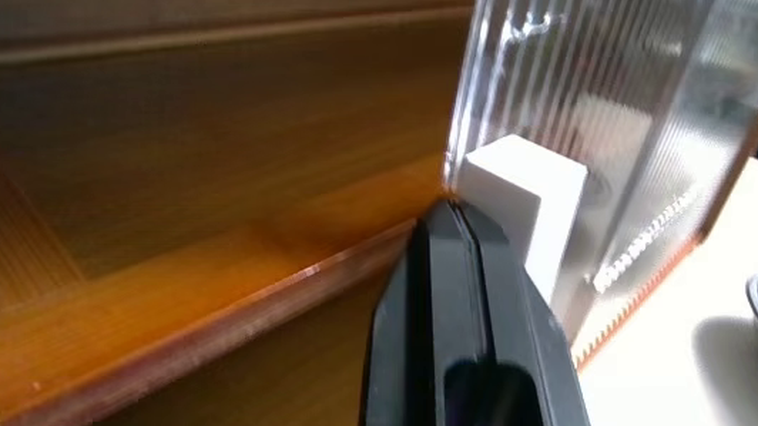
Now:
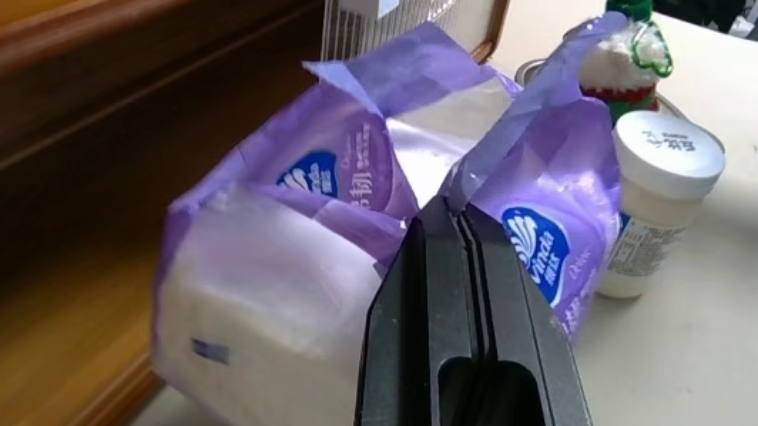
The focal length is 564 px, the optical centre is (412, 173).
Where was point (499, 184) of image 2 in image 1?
out of view
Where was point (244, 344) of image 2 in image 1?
out of view
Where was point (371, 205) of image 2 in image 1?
out of view
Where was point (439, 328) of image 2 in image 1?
on the gripper
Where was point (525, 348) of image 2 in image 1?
on the gripper
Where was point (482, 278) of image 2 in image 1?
on the gripper
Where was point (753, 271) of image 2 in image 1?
out of view
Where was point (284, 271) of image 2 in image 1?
out of view
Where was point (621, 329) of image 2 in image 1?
out of view
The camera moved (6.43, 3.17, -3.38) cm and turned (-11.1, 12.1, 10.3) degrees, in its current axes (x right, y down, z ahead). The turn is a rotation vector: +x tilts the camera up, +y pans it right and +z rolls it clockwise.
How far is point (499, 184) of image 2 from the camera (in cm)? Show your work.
In image 1: out of view, so can't triangulate
Depth ≈ 12.6 cm
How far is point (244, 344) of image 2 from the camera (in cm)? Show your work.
In image 1: out of view, so can't triangulate
Depth ≈ 11.3 cm
